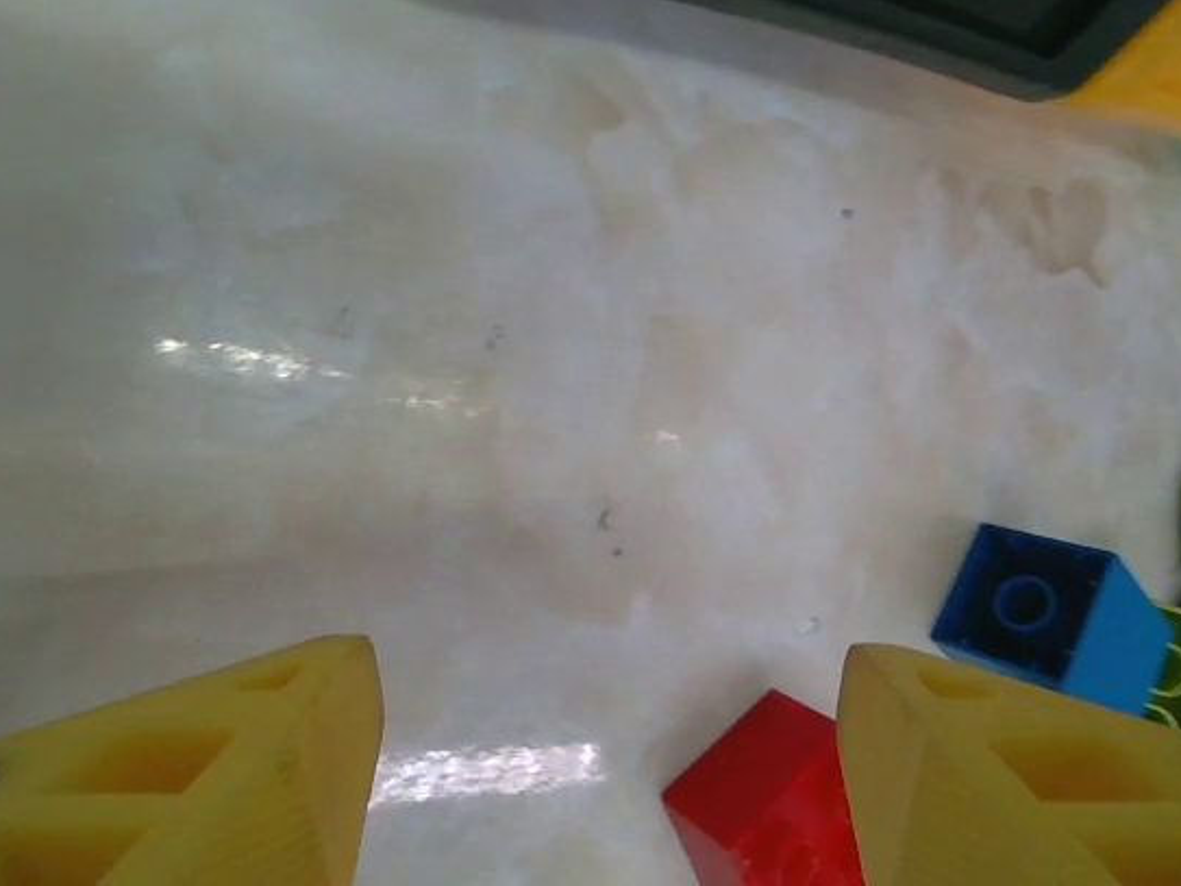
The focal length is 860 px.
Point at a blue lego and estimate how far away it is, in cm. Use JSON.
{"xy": [1045, 612], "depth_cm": 18.7}
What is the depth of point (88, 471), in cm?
10.1
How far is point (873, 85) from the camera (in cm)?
17.4
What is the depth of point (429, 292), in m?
0.123
